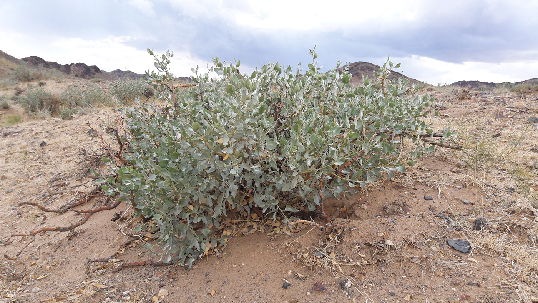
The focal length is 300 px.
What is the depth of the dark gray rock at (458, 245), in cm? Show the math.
Edges: (446, 239), (470, 249)
True size: about 18.4 cm
Apparent size = sqrt((470 - 446)^2 + (249 - 239)^2) = 26 px
Distance from the camera = focal length * true size / apparent size = 300 * 18.4 / 26 = 212.3 cm
